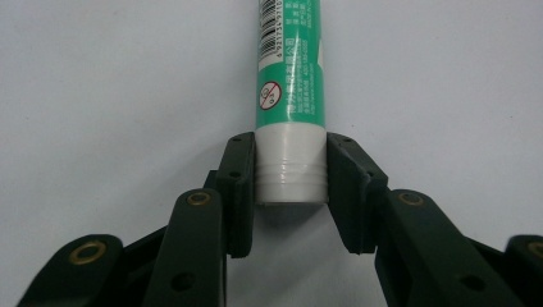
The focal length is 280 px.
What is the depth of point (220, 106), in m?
0.119
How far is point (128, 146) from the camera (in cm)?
11.5
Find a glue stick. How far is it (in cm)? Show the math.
Position in the image: (291, 182)
Opposite edges: (258, 102), (323, 102)
Span in the image = 323 - 258 = 65 px
Actual span: about 2.1 cm
Depth = focal length * actual span / span in the image = 280 * 2.1 / 65 = 9.0 cm
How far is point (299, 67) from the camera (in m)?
0.086
